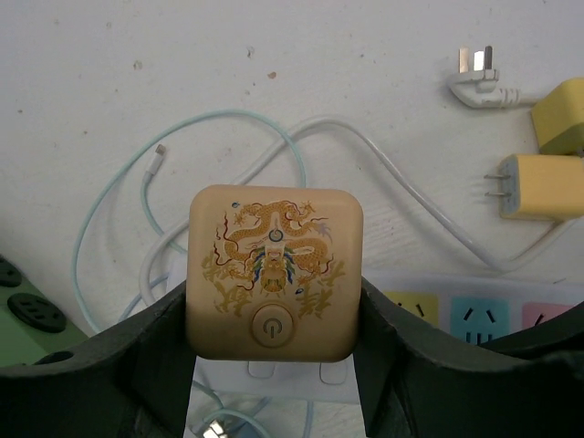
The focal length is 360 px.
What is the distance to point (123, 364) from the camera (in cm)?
7.2

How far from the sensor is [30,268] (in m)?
0.25

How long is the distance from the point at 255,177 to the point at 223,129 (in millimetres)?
45

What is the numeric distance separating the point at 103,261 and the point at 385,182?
20.9cm

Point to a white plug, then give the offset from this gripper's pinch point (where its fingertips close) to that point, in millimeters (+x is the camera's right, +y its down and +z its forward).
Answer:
[479, 78], offset (134, -124, 95)

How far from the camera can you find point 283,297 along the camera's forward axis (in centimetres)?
11.0

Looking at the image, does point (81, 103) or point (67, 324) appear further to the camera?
point (81, 103)

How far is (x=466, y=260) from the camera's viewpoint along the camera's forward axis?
0.806 ft

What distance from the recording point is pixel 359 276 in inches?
4.54

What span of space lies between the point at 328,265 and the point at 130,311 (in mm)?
187

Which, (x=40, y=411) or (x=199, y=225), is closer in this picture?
(x=40, y=411)

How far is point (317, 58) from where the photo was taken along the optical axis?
27.5 cm

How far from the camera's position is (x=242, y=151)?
26.2 centimetres

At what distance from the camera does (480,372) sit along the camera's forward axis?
47mm

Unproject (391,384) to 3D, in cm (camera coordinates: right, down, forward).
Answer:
(2.3, 4.0, 8.7)

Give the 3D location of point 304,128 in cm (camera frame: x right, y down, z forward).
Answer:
(0.5, -7.0, 26.4)

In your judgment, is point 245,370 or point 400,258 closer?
point 245,370

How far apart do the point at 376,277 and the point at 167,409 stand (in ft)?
0.54

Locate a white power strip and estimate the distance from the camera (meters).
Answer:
[301,376], 0.200 meters
